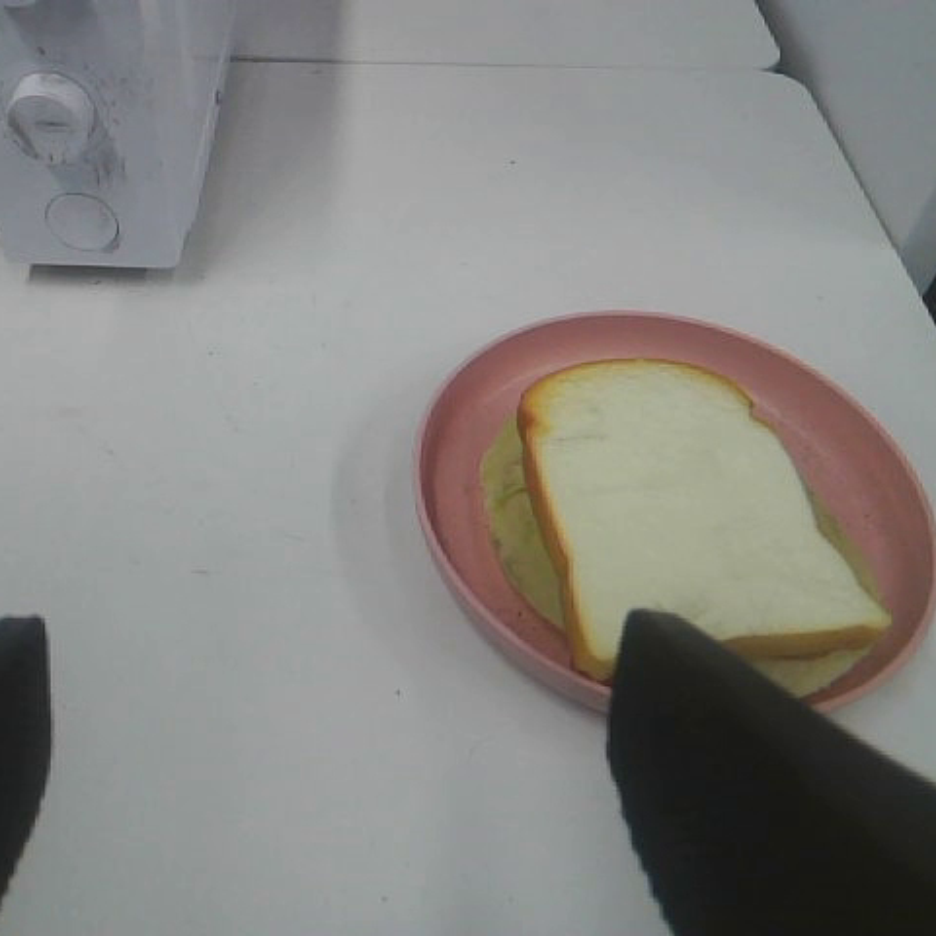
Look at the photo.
How far sideways must you move the gripper to be aligned with the sandwich @ [673, 511]?
A: 13.5 centimeters left
B: 13.5 centimeters right
Answer:
B
Estimate the distance from the camera to the round pink plate @ [459, 439].
A: 44.6 centimeters
B: 28.9 centimeters
Answer:
A
Need depth of the sandwich @ [673, 511] from the camera.
A: 62.6 centimeters
B: 37.3 centimeters
C: 13.2 centimeters
D: 22.2 centimeters
Answer:
B
For alignment with the round pink plate @ [459, 439], would you move the gripper left or right?
A: left
B: right
Answer:
B
